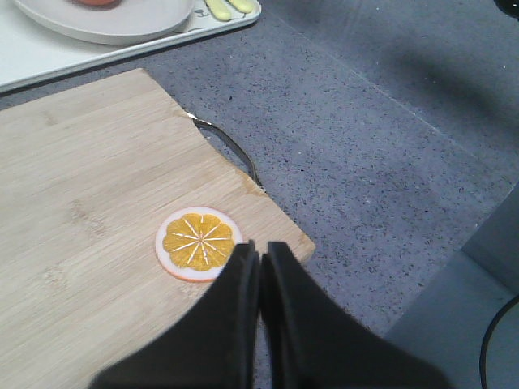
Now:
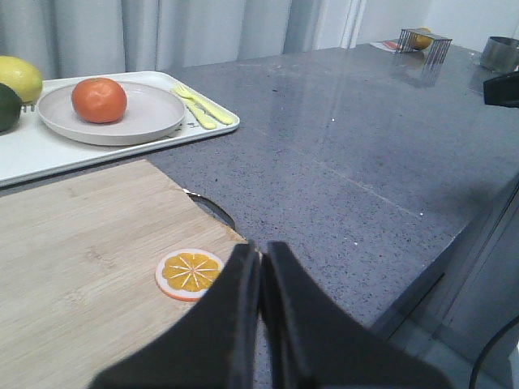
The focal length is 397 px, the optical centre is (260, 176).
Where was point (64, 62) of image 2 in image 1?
out of view
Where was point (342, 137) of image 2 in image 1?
[388, 35]
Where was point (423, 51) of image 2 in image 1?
out of view
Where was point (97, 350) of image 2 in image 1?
[85, 351]
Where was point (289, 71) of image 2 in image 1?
out of view
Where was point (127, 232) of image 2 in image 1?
[120, 179]
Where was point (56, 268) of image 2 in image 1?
[32, 233]
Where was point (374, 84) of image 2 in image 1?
out of view
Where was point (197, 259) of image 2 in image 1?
[206, 223]
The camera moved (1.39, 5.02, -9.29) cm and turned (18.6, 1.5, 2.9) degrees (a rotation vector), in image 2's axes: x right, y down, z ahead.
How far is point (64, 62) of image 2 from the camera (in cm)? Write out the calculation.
Match in image 1: out of view, so can't triangulate
Depth by eye ≈ 72.2 cm
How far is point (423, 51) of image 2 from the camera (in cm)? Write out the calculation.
Match in image 1: out of view, so can't triangulate
Depth by eye ≈ 136.3 cm
